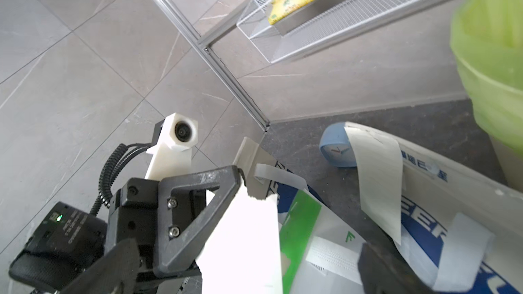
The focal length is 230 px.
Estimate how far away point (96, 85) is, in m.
0.670
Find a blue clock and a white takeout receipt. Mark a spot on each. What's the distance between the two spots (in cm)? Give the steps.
Blue clock: pixel (336, 147), depth ≈ 55.8 cm
White takeout receipt: pixel (240, 251), depth ≈ 13.6 cm
Offset in the image plane ≈ 21.4 cm
Depth offset = 55.8 - 13.6 = 42.2 cm
Distance = sqrt(offset in the image plane^2 + depth offset^2) = sqrt(21.4^2 + 42.2^2) = 47.3 cm
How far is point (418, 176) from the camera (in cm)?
22.9
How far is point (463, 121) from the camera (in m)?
0.473
